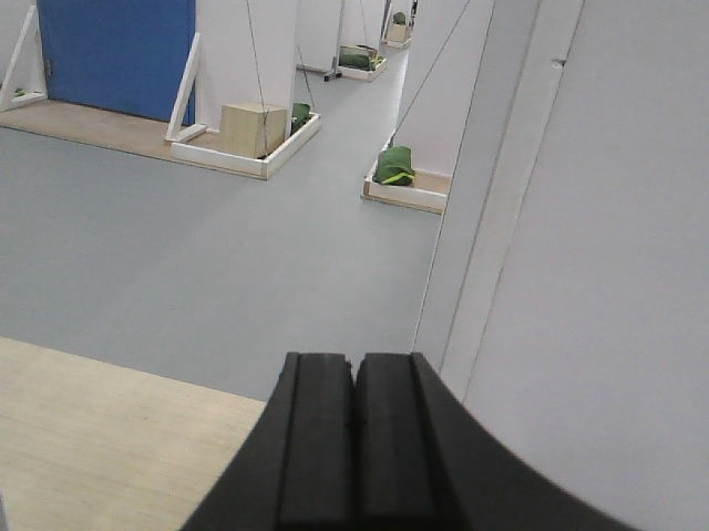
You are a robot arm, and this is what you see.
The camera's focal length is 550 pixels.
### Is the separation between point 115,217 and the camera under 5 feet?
nope

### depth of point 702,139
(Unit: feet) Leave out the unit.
1.4

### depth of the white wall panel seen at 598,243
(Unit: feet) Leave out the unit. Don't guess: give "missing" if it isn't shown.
1.6

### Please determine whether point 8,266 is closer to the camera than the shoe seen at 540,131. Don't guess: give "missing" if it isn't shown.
missing

